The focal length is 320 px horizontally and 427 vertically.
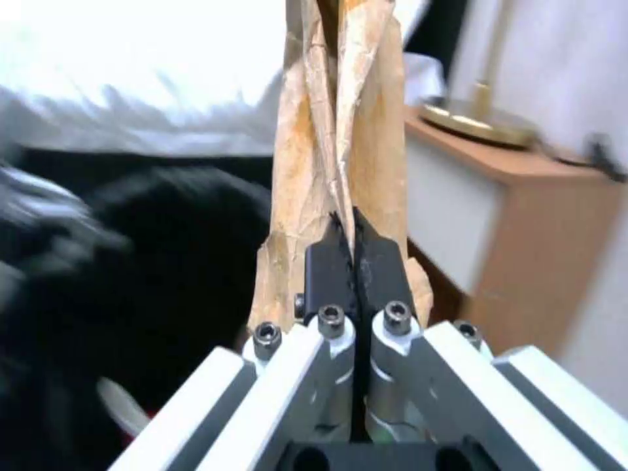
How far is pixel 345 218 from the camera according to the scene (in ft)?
0.411

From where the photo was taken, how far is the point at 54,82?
0.535m

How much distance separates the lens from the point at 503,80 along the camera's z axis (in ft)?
2.595

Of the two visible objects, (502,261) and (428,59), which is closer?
(502,261)

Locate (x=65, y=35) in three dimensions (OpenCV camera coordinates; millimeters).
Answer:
(-415, -251, 528)

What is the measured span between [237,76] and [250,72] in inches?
1.70

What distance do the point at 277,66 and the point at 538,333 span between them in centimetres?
62.2

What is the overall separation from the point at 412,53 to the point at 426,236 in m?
0.470

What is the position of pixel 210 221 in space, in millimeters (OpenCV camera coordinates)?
(-101, -11, 311)

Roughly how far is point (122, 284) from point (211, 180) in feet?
0.350

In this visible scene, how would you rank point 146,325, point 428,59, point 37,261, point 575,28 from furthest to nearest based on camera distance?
point 428,59, point 575,28, point 146,325, point 37,261

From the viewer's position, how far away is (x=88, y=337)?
0.274m

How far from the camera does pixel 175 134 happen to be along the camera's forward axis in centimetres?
63.7

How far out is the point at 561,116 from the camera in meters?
0.677

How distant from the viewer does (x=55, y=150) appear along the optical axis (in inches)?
23.37

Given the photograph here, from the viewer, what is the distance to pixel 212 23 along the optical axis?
0.614 meters

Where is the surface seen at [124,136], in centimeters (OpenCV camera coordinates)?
(-36.6, -14.4, 61.1)

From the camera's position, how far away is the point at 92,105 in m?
0.566

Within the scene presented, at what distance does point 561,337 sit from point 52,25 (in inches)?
40.74

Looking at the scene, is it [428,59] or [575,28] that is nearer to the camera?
[575,28]

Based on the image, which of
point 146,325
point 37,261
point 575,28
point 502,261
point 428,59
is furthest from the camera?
point 428,59

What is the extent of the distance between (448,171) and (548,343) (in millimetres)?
364
